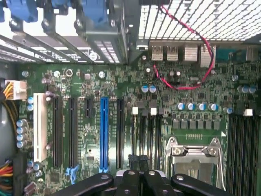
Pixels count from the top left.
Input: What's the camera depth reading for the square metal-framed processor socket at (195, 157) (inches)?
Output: about 7.9 inches
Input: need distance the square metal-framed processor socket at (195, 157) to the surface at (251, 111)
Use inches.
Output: about 3.4 inches
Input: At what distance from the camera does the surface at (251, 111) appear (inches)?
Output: about 7.4 inches
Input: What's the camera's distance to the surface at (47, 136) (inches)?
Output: about 8.3 inches
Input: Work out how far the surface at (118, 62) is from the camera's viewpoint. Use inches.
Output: about 7.7 inches
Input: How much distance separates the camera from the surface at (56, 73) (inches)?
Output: about 8.2 inches
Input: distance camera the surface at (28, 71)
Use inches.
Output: about 8.2 inches
